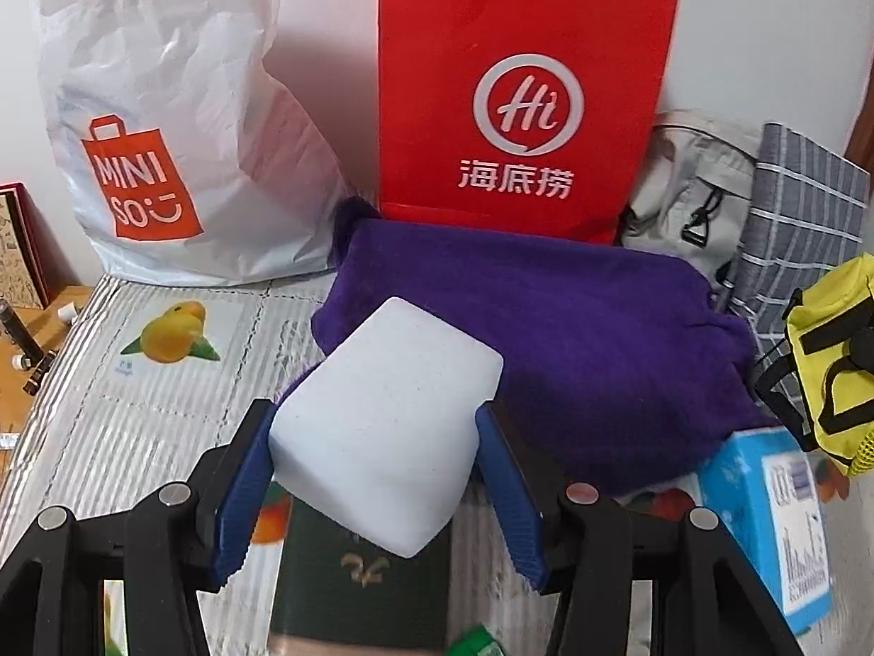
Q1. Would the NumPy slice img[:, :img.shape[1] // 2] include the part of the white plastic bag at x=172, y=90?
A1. yes

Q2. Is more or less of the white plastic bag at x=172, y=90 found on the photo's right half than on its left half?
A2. less

